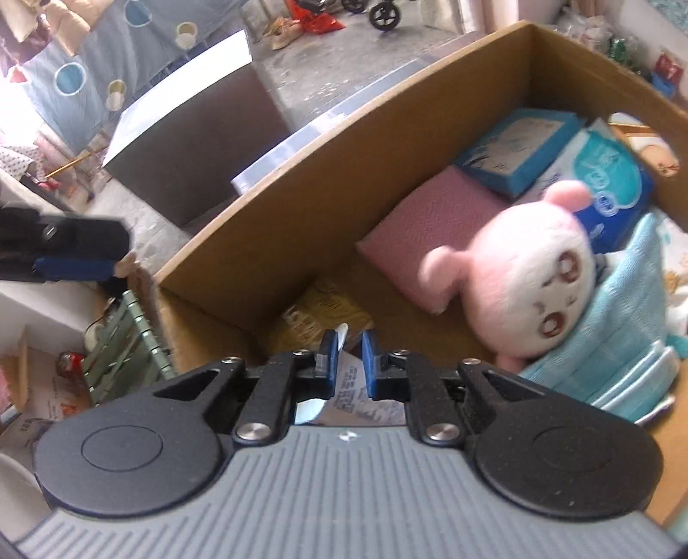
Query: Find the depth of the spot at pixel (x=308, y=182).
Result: around 20.2 cm
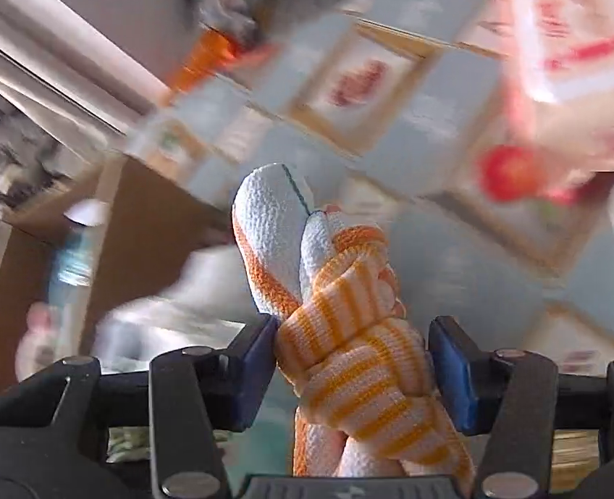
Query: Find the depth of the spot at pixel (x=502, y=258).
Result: around 32.1 cm
